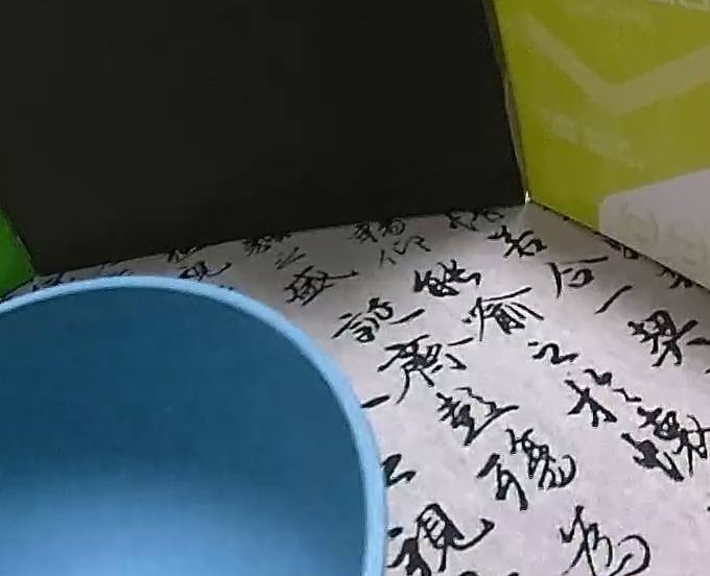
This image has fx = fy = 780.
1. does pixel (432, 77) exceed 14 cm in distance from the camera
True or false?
true
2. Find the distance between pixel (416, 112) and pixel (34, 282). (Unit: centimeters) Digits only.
23.4
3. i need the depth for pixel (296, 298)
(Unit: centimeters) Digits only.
31.2
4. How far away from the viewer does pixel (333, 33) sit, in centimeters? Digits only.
29.6
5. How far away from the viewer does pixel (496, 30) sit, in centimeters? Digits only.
28.5
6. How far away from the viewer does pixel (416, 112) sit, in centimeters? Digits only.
30.8
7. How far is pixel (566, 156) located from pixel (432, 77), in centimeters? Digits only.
6.0
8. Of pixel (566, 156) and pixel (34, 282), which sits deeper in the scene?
pixel (34, 282)
